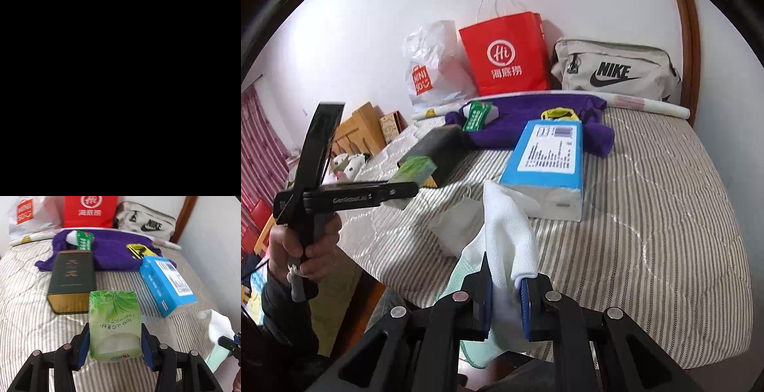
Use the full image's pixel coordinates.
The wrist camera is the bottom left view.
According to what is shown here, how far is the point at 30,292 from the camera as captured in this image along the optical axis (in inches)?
7.26

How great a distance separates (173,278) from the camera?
23.5 cm

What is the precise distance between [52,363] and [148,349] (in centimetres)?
7.9

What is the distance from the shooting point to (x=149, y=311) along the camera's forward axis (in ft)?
0.762

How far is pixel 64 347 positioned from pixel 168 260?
0.318 metres

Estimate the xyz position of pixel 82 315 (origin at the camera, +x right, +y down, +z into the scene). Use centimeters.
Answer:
(-6.9, 4.0, 19.0)

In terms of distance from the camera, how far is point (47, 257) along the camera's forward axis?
26.5 centimetres

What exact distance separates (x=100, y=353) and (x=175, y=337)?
19.0 centimetres

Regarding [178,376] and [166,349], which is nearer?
[166,349]

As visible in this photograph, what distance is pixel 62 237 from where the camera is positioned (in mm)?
282

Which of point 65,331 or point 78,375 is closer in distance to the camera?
point 78,375

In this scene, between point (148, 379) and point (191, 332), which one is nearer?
point (148, 379)

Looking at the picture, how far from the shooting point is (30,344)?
126 millimetres

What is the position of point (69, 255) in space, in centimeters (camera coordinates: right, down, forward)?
(-10.1, -7.7, 18.9)

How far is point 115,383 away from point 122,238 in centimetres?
45.5

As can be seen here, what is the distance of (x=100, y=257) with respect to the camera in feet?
0.809

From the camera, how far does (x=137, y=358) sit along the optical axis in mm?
165
